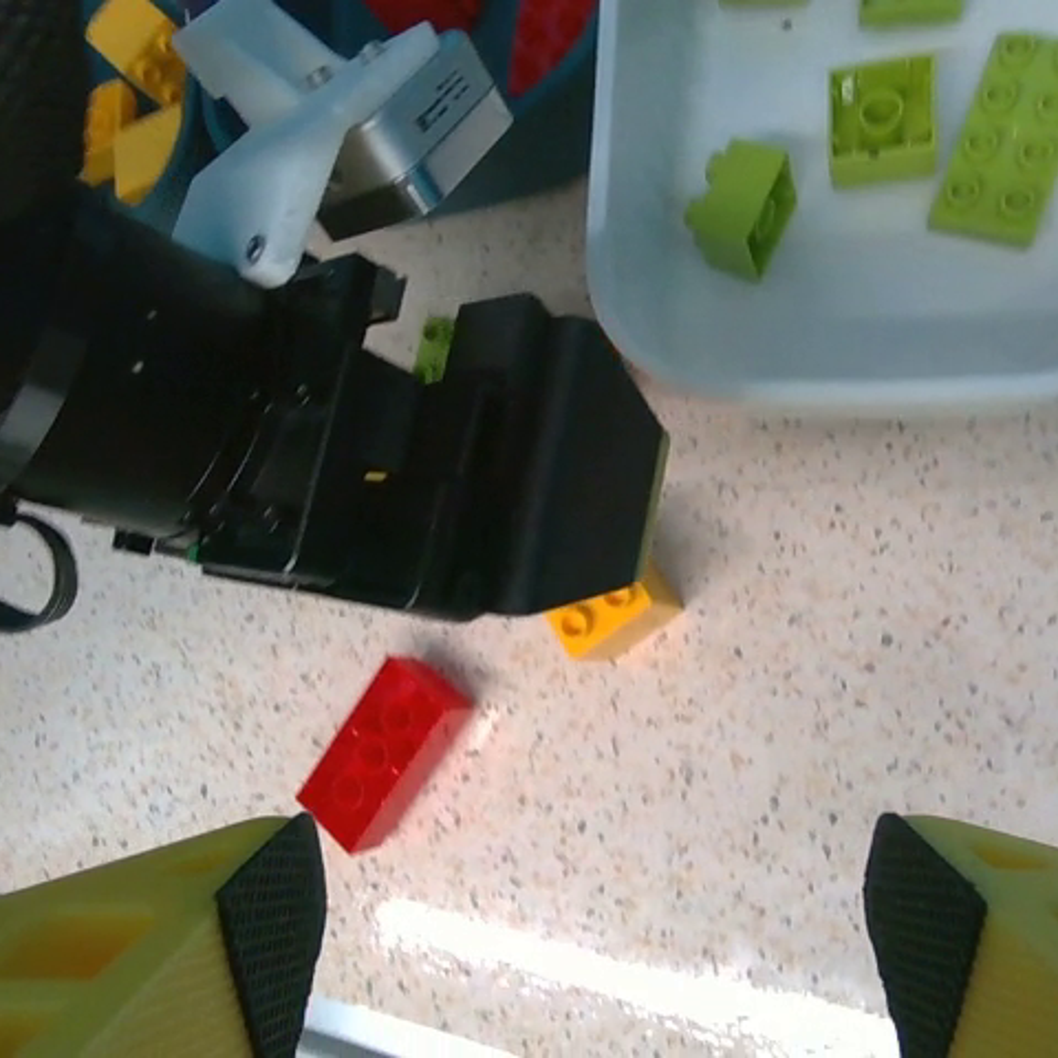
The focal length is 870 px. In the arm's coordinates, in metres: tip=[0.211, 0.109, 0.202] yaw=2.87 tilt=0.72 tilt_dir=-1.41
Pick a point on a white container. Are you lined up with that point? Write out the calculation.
White container: at (878, 314)
Spot straight below the gripper: (804, 753)
Offset right in the picture ≈ 0.032 m
Offset up in the picture ≈ 0.139 m
Picture right, in the arm's axes = (cos(yaw), sin(yaw)) = (cos(2.87), sin(2.87)) = (-0.963, 0.268)
Picture up, in the arm's axes = (-sin(yaw), cos(yaw)) = (-0.268, -0.963)
Move = offset right × picture right + offset up × picture up = 0.032 × (-0.963, 0.268) + 0.139 × (-0.268, -0.963) = (-0.068, -0.125) m
New position = tip + move = (0.211, 0.109) + (-0.068, -0.125) = (0.143, -0.016) m
Length of the move = √((-0.068)² + (-0.125)²) = 0.142 m
Lined up (within 0.02 m)? 0.142 ≥ 0.02, so no
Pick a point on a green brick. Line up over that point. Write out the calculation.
Green brick: at (741, 219)
Spot straight below the gripper: (804, 753)
Offset right in the picture ≈ -0.006 m
Offset up in the picture ≈ 0.164 m
Picture right, in the arm's axes = (cos(yaw), sin(yaw)) = (cos(2.87), sin(2.87)) = (-0.963, 0.268)
Picture up, in the arm's axes = (-sin(yaw), cos(yaw)) = (-0.268, -0.963)
Move = offset right × picture right + offset up × picture up = -0.006 × (-0.963, 0.268) + 0.164 × (-0.268, -0.963) = (-0.038, -0.160) m
New position = tip + move = (0.211, 0.109) + (-0.038, -0.160) = (0.173, -0.051) m
Length of the move = √((-0.038)² + (-0.160)²) = 0.164 m
Lined up to begin with (within 0.02 m)? 0.164 ≥ 0.02, so no
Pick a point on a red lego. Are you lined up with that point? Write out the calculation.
Red lego: at (408, 717)
Spot straight below the gripper: (804, 753)
Offset right in the picture ≈ -0.131 m
Offset up in the picture ≈ 0.011 m
Picture right, in the arm's axes = (cos(yaw), sin(yaw)) = (cos(2.87), sin(2.87)) = (-0.963, 0.268)
Picture up, in the arm's axes = (-sin(yaw), cos(yaw)) = (-0.268, -0.963)
Move = offset right × picture right + offset up × picture up = -0.131 × (-0.963, 0.268) + 0.011 × (-0.268, -0.963) = (0.123, -0.046) m
New position = tip + move = (0.211, 0.109) + (0.123, -0.046) = (0.334, 0.063) m
Length of the move = √(0.123² + (-0.046)²) = 0.131 m
Lined up (within 0.02 m)? 0.131 ≥ 0.02, so no
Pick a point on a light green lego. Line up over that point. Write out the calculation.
Light green lego: at (1030, 100)
Spot straight below the gripper: (804, 753)
Offset right in the picture ≈ 0.080 m
Offset up in the picture ≈ 0.197 m
Picture right, in the arm's axes = (cos(yaw), sin(yaw)) = (cos(2.87), sin(2.87)) = (-0.963, 0.268)
Picture up, in the arm's axes = (-sin(yaw), cos(yaw)) = (-0.268, -0.963)
Move = offset right × picture right + offset up × picture up = 0.080 × (-0.963, 0.268) + 0.197 × (-0.268, -0.963) = (-0.130, -0.168) m
New position = tip + move = (0.211, 0.109) + (-0.130, -0.168) = (0.081, -0.059) m
Length of the move = √((-0.130)² + (-0.168)²) = 0.212 m
Lined up to begin with (within 0.02 m)? 0.212 ≥ 0.02, so no
